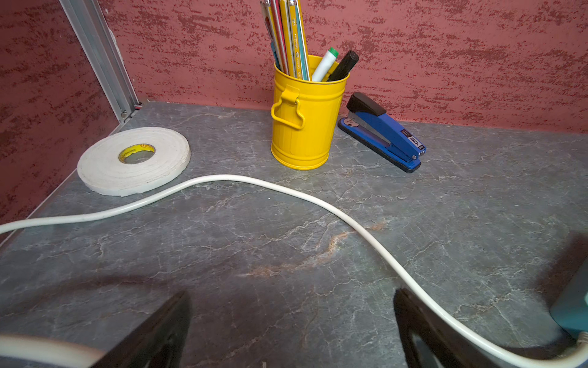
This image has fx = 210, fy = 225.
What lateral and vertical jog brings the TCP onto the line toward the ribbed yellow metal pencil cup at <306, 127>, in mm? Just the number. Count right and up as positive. +18, +31
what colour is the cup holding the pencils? The pencil cup is yellow.
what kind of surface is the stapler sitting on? a grey, stone-look tabletop
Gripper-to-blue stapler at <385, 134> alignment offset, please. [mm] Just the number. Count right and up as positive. +148, +4
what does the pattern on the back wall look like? dark red mottled streaks on pinkish red
